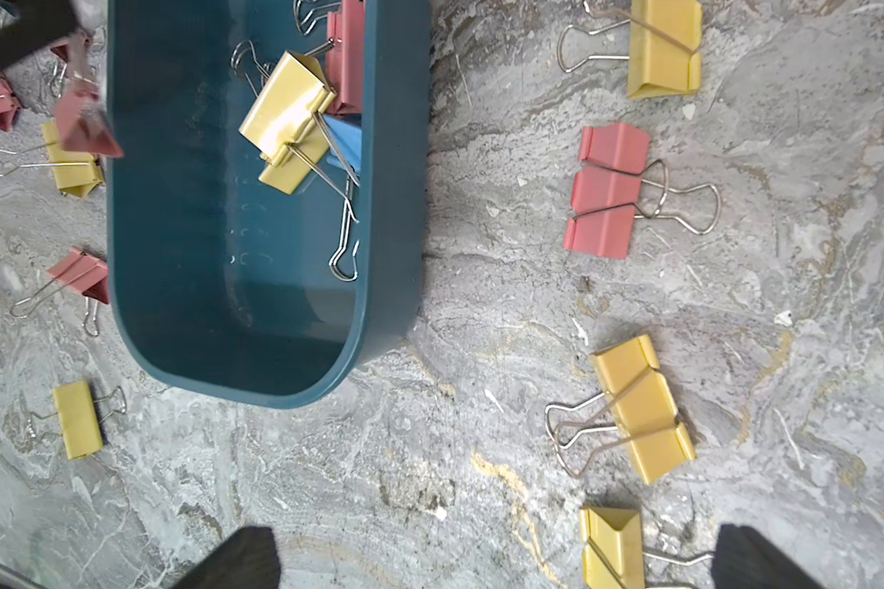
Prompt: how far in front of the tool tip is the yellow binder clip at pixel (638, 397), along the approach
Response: About 9.3 cm

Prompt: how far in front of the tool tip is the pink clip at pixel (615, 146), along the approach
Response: About 13.2 cm

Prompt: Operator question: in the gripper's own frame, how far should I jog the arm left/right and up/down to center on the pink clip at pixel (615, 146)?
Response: 4.5 cm right, 4.5 cm up

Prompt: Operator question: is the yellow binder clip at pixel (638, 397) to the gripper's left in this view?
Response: No

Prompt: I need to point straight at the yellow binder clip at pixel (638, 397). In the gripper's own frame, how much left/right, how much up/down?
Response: 5.6 cm right, 4.1 cm down

